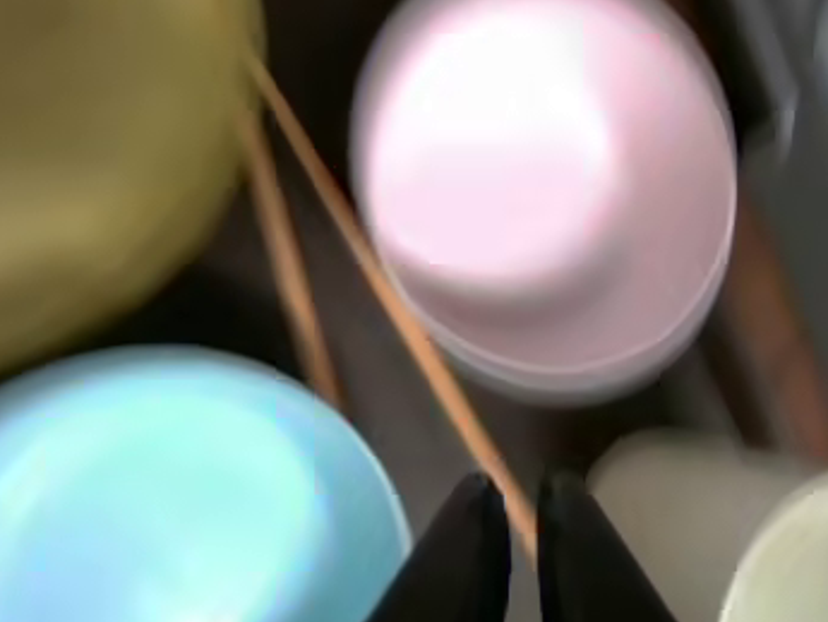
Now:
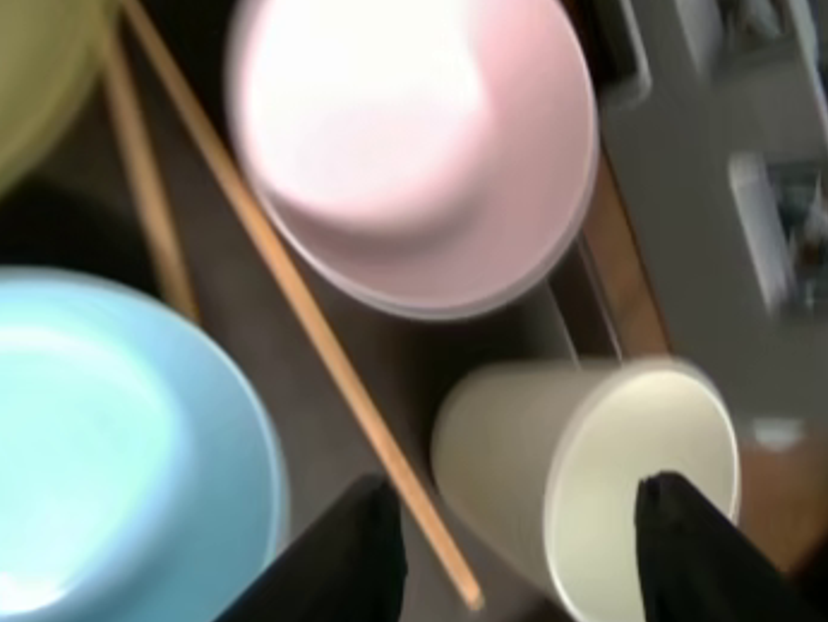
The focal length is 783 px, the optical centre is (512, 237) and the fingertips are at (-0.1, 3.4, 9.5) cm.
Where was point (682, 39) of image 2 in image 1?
[827, 81]
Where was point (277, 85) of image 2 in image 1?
[407, 156]
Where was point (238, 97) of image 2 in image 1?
[367, 168]
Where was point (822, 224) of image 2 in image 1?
out of view
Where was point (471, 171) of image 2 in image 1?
[605, 237]
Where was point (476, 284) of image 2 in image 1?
[614, 350]
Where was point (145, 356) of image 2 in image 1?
[287, 438]
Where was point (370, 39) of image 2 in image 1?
[499, 102]
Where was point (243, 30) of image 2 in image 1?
[371, 100]
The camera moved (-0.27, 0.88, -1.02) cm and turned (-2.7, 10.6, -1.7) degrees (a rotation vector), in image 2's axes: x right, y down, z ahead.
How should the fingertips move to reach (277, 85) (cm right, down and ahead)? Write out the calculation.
Match in image 1: (407, 156)
Lens distortion: small
With the camera's turn undone = (407, 156) rotated by (2.7, -10.6, 1.7) degrees = (256, 109)
Shift in y = 109 - 85 = 24 px
Pixels from centre = 109 - 237 = -128 px
Depth = (focal length * move down - pixels from centre * move ahead) / shift = (783 * 0.88 - (-128) * (-1.02)) / 24 = (689.04 - 130.56) / 24 = 558.48 / 24 = 23.3 cm
Right of the camera = (x - centre x) * depth / focal length = (277 - 512) * 23.3 / 783 = -7.0 cm
Down from the camera = (y - centre y) * depth / focal length = (85 - 237) * 23.3 / 783 = -4.5 cm
From the fingertips = (right, down, depth) - fingertips = (-7.0, -4.5, 23.3) - (-0.1, 3.4, 9.5) = (-6.9, -7.9, 13.8) cm
Between the fingers? no
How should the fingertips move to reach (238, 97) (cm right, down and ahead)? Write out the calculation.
Match in image 1: (367, 168)
Lens distortion: small
With the camera's turn undone = (367, 168) rotated by (2.7, -10.6, 1.7) degrees = (212, 119)
Shift in x = 212 - 238 = -26 px
Pixels from centre = 212 - 512 = -300 px
Depth = (focal length * move right - pixels from centre * move ahead) / shift = (783 * (-0.27) - (-300) * (-1.02)) / (-26) = (-211.41 - 306) / (-26) = -517.41 / (-26) = 19.9 cm
Right of the camera = (x - centre x) * depth / focal length = (238 - 512) * 19.9 / 783 = -7.0 cm
Down from the camera = (y - centre y) * depth / focal length = (97 - 237) * 19.9 / 783 = -3.6 cm
From the fingertips = (right, down, depth) - fingertips = (-7.0, -3.6, 19.9) - (-0.1, 3.4, 9.5) = (-6.9, -7.0, 10.4) cm
Between the fingers? no
